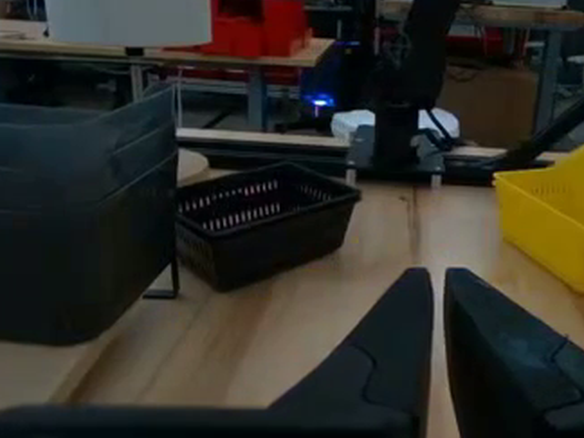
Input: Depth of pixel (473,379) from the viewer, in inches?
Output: I'd say 3.2 in.
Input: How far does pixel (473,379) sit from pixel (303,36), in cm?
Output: Somewhere around 254.0 cm.
